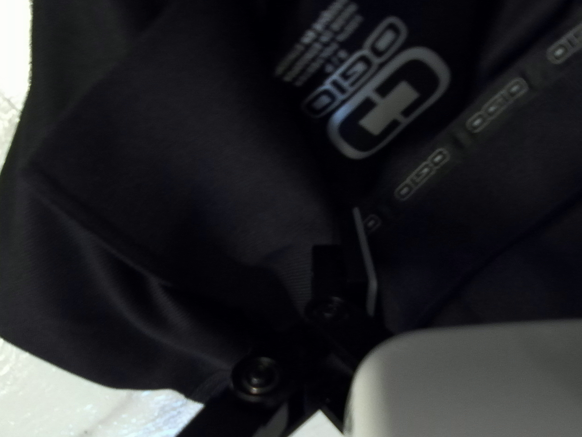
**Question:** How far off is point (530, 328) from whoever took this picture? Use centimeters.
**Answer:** about 8.0 cm

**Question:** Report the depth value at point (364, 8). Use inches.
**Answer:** about 5.6 in

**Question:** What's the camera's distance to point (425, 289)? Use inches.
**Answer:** about 6.8 in

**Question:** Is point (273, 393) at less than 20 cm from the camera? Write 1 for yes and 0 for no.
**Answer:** 1

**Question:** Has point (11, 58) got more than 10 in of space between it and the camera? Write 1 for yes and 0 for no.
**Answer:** 0

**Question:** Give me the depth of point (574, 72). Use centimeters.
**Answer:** about 14.7 cm

